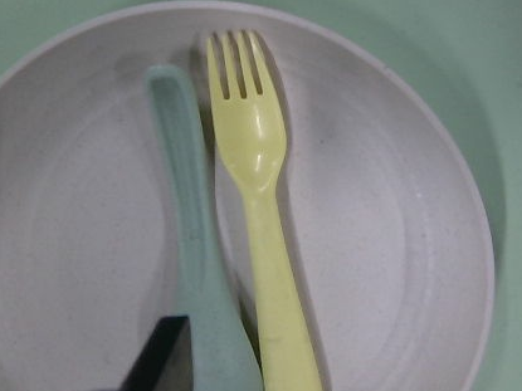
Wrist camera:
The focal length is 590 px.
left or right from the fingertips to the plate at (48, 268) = left
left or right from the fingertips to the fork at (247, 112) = left
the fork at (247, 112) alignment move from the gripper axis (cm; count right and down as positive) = [-3.8, -5.4]
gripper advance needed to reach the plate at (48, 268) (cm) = 6.1
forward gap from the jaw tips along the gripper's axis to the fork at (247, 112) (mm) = 55
